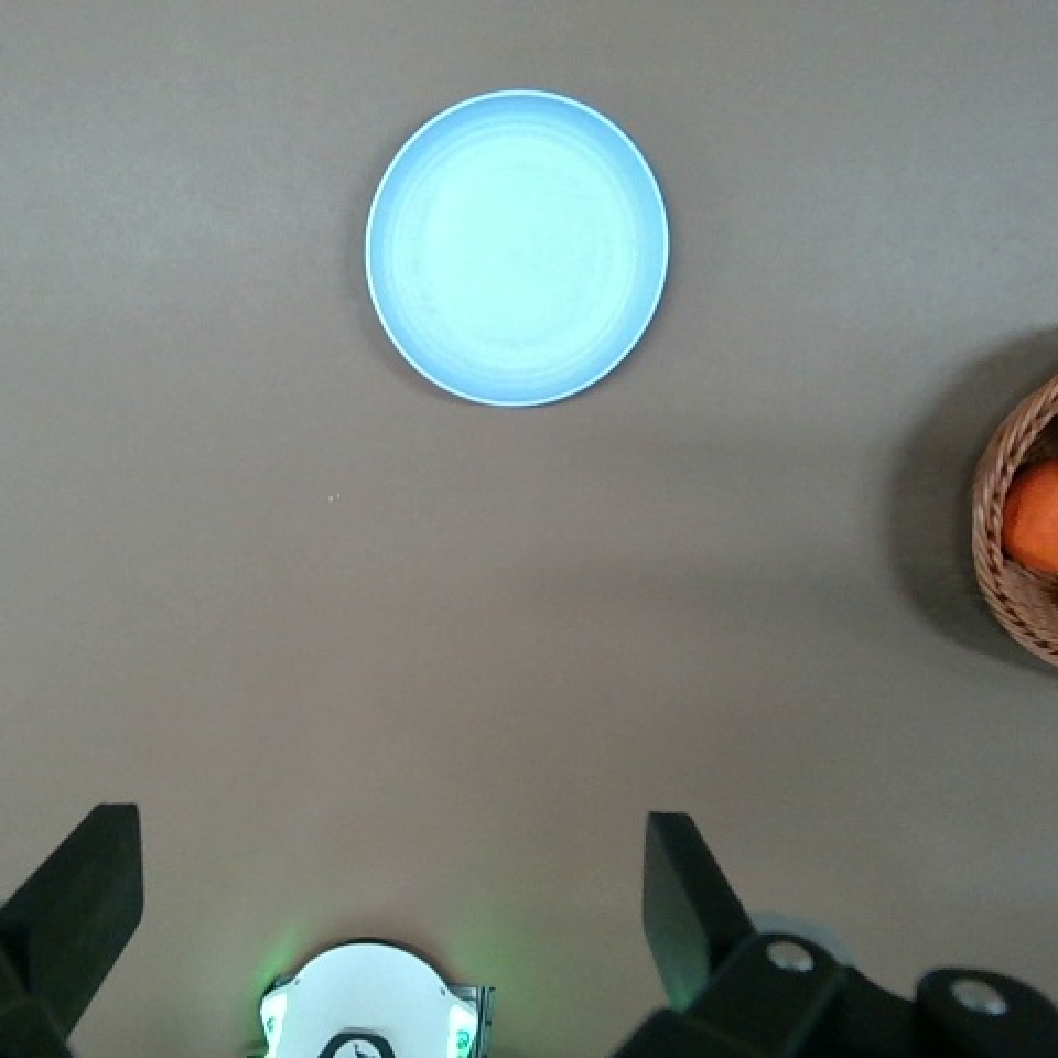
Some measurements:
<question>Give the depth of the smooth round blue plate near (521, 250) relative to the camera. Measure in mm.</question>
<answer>575 mm</answer>
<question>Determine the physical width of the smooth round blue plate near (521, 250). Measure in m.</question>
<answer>0.199 m</answer>
